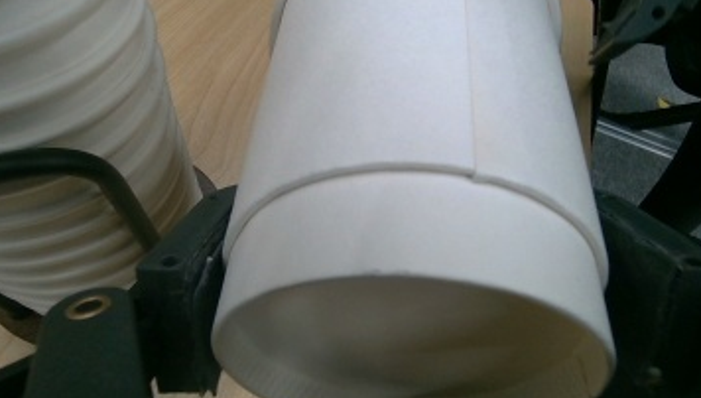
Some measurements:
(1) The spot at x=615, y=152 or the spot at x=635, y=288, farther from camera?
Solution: The spot at x=615, y=152
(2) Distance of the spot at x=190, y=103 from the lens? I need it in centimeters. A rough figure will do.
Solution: 27 cm
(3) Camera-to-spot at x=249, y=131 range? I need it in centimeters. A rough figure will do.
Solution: 27 cm
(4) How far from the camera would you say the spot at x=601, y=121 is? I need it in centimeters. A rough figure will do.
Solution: 113 cm
